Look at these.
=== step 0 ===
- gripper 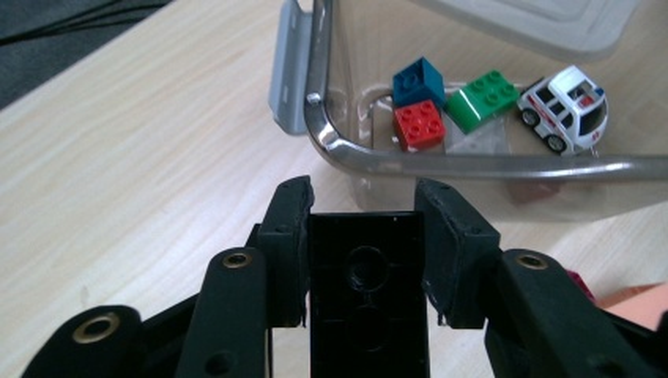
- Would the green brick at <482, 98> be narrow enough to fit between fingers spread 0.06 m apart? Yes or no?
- Yes
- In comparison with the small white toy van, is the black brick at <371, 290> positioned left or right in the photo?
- Left
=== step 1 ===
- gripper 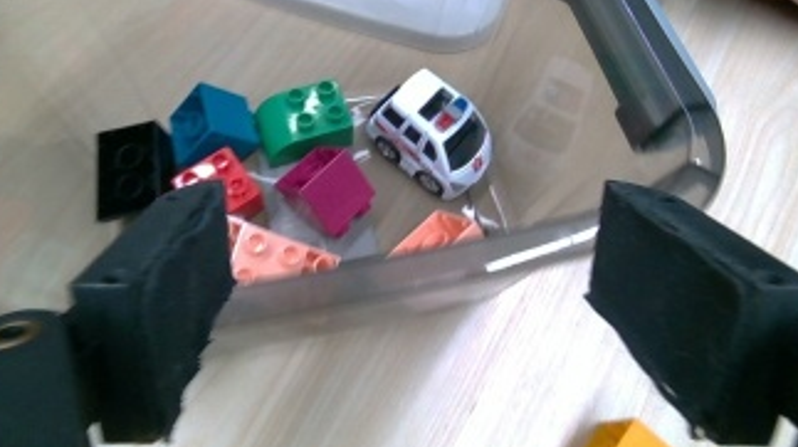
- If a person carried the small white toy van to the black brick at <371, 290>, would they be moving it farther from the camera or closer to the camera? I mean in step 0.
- Closer
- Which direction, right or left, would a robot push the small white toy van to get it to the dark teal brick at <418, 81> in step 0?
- Left
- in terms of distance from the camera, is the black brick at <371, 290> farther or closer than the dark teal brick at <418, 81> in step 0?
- Closer
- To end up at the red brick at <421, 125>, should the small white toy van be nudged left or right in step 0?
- Left
